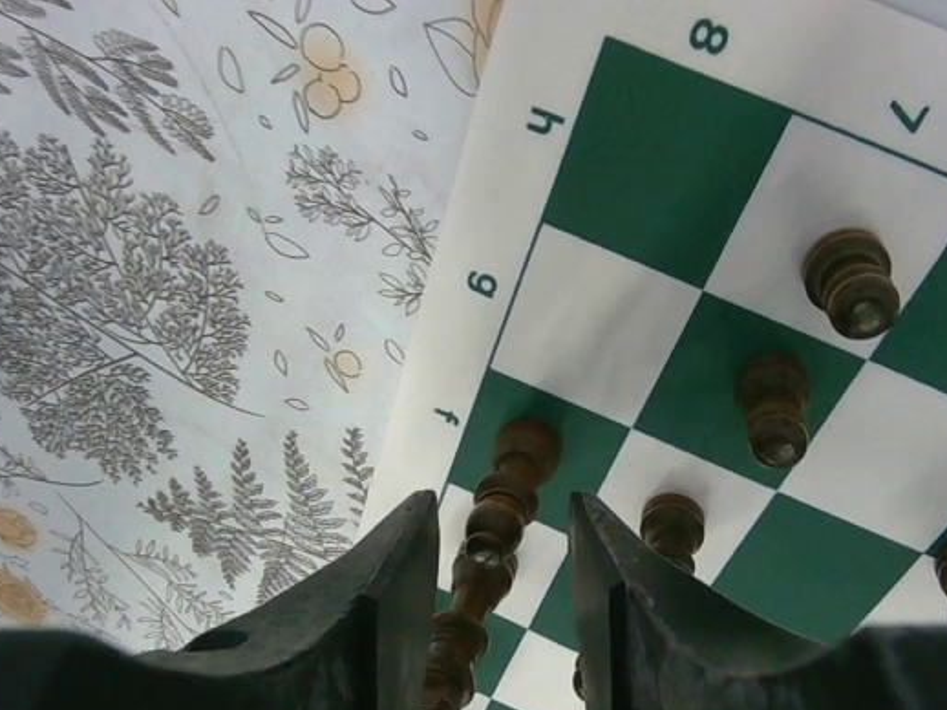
* **fingertips to the small turned dark-wood pawn at <851, 288> along approach axis:** 1 cm
* **fingertip plane to the board at <675, 129>:** 5 cm
* **the board at <675, 129> lateral offset from jaws:** right 3 cm
* **hand lateral shift for the small turned dark-wood pawn at <851, 288>:** right 6 cm
